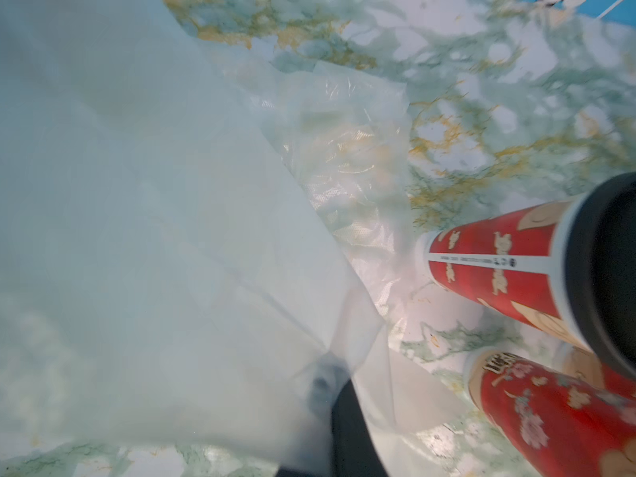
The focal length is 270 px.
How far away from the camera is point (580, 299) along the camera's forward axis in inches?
4.60

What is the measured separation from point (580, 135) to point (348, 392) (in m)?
0.396

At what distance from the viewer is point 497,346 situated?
276mm

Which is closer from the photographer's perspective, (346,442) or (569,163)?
(346,442)

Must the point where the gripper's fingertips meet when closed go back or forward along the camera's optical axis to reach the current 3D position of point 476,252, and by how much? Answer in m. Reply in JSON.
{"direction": "forward", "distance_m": 0.095}

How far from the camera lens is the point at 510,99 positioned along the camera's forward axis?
0.946ft

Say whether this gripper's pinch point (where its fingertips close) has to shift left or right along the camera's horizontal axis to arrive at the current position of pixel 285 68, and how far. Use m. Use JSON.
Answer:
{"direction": "left", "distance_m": 0.036}

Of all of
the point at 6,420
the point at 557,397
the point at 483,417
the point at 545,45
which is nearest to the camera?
the point at 557,397

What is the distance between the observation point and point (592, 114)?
29.7 centimetres

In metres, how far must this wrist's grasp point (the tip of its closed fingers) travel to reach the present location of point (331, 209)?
0.183

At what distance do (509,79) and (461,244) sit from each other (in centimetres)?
21.5

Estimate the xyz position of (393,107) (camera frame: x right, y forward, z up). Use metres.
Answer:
(0.080, 0.275, 0.130)

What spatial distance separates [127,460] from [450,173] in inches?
15.45

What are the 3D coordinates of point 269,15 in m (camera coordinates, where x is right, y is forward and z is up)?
(-0.050, 0.266, 0.216)

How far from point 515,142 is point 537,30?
0.136m

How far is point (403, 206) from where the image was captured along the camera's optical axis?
0.272 m

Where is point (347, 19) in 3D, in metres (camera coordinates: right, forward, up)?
(0.032, 0.274, 0.220)

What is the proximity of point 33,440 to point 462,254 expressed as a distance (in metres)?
0.376

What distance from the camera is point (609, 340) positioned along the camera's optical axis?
0.370 feet

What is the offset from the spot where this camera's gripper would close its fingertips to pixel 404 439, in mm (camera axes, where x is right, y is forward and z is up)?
(81, 167, -135)

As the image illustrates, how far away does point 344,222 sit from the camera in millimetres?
266

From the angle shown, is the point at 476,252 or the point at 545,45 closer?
the point at 476,252

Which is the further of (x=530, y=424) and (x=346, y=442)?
(x=530, y=424)

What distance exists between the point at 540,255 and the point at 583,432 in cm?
11.6

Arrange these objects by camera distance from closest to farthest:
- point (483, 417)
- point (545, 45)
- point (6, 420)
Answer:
point (6, 420), point (483, 417), point (545, 45)

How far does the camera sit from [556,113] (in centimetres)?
29.3

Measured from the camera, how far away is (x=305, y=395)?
0.149m
